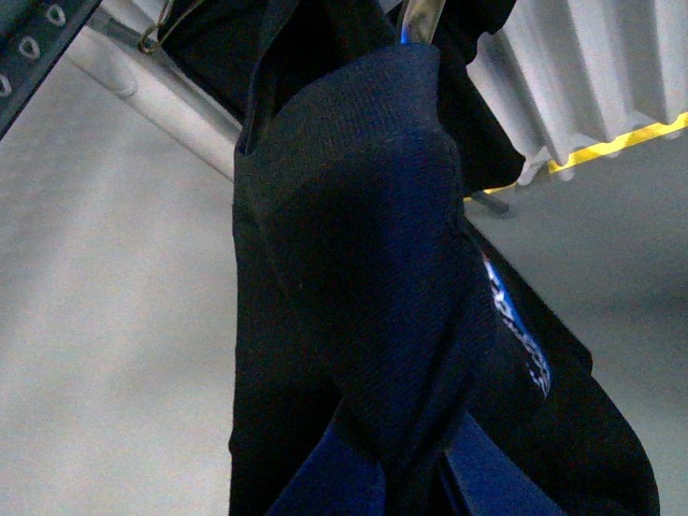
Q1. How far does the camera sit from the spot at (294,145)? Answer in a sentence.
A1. I'd estimate 0.078 m.

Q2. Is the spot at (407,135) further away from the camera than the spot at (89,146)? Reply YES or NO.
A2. NO

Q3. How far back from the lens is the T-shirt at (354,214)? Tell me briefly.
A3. About 0.069 m from the camera.

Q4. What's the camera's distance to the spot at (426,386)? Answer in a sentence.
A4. The spot at (426,386) sits about 0.070 m away.

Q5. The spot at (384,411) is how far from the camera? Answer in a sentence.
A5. I'd say 0.070 m.

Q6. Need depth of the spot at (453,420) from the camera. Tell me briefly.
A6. Somewhere near 0.069 m.

